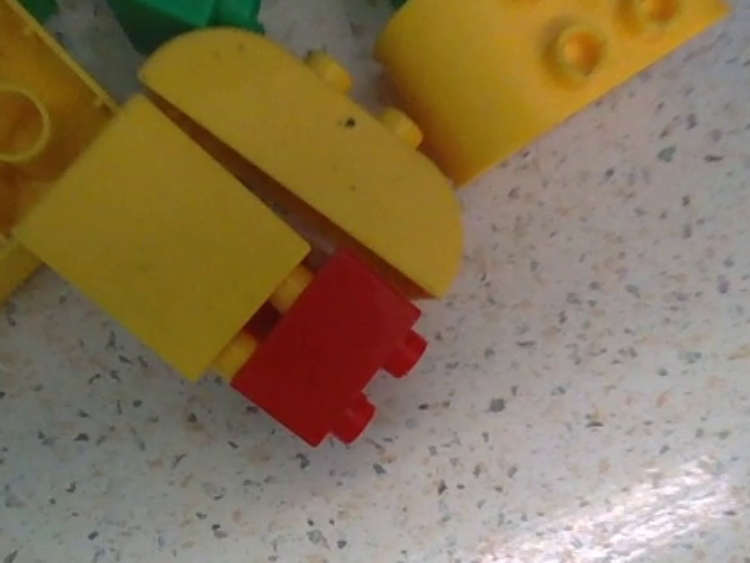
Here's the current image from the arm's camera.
<question>Suppose the planner flips the frame vertically. Which side, left or right, holds the yellow lego at x=520, y=35?</question>
<answer>right</answer>
<question>A curtain drawn sideways across the camera's view hides the yellow lego at x=520, y=35 sooner than the curved yellow brick at x=258, y=108. Was it drawn from the left or right?</question>
<answer>right</answer>
<question>Splitting the image down the middle and listing items per half, on which half's list, left or right, does the curved yellow brick at x=258, y=108 appear?</question>
<answer>left</answer>
